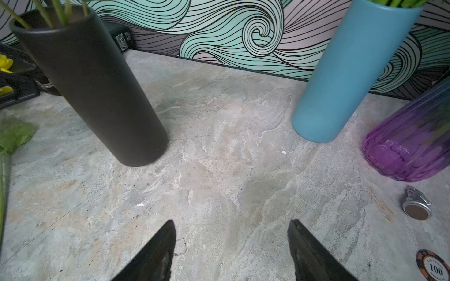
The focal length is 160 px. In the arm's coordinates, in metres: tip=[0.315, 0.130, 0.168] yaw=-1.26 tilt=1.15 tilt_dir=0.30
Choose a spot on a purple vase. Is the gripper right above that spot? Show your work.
Purple vase: pixel (406, 145)
Going straight down, the gripper lands at: (226, 257)
Offset right in the image: about 0.291 m
Offset up in the image: about 0.139 m
Image right, in the arm's axes = (cos(yaw), sin(yaw)) = (cos(-1.26), sin(-1.26)) = (0.306, -0.952)
Image up, in the arm's axes = (-sin(yaw), cos(yaw)) = (0.952, 0.306)
Move = offset right * image right + offset up * image up = 0.291 * (0.306, -0.952) + 0.139 * (0.952, 0.306) = (0.221, -0.234) m
New position = tip + move = (0.315, 0.130) + (0.221, -0.234) = (0.536, -0.104) m
Distance to move = sqrt(0.221^2 + (-0.234)^2) = 0.322 m
Lined up (within 0.02 m)? 0.322 >= 0.02, so no
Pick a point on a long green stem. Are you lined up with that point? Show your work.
Long green stem: pixel (44, 14)
Going straight down, the gripper lands at: (226, 257)
Offset right in the image: about -0.179 m
Offset up in the image: about 0.156 m
Image right, in the arm's axes = (cos(yaw), sin(yaw)) = (cos(-1.26), sin(-1.26)) = (0.306, -0.952)
Image up, in the arm's axes = (-sin(yaw), cos(yaw)) = (0.952, 0.306)
Move = offset right * image right + offset up * image up = -0.179 * (0.306, -0.952) + 0.156 * (0.952, 0.306) = (0.094, 0.218) m
New position = tip + move = (0.315, 0.130) + (0.094, 0.218) = (0.409, 0.348) m
Distance to move = sqrt(0.094^2 + 0.218^2) = 0.237 m
Lined up (within 0.02 m)? 0.237 >= 0.02, so no
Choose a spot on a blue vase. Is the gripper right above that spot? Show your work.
Blue vase: pixel (374, 27)
Going straight down, the gripper lands at: (226, 257)
Offset right in the image: about 0.172 m
Offset up in the image: about 0.201 m
Image right, in the arm's axes = (cos(yaw), sin(yaw)) = (cos(-1.26), sin(-1.26)) = (0.306, -0.952)
Image up, in the arm's axes = (-sin(yaw), cos(yaw)) = (0.952, 0.306)
Move = offset right * image right + offset up * image up = 0.172 * (0.306, -0.952) + 0.201 * (0.952, 0.306) = (0.244, -0.102) m
New position = tip + move = (0.315, 0.130) + (0.244, -0.102) = (0.559, 0.028) m
Distance to move = sqrt(0.244^2 + (-0.102)^2) = 0.264 m
Lined up (within 0.02 m)? 0.264 >= 0.02, so no
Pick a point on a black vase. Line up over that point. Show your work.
Black vase: pixel (74, 51)
Going straight down, the gripper lands at: (226, 257)
Offset right in the image: about -0.157 m
Offset up in the image: about 0.139 m
Image right, in the arm's axes = (cos(yaw), sin(yaw)) = (cos(-1.26), sin(-1.26)) = (0.306, -0.952)
Image up, in the arm's axes = (-sin(yaw), cos(yaw)) = (0.952, 0.306)
Move = offset right * image right + offset up * image up = -0.157 * (0.306, -0.952) + 0.139 * (0.952, 0.306) = (0.084, 0.192) m
New position = tip + move = (0.315, 0.130) + (0.084, 0.192) = (0.399, 0.322) m
Distance to move = sqrt(0.084^2 + 0.192^2) = 0.210 m
Already lined up (within 0.02 m)? 0.210 >= 0.02, so no
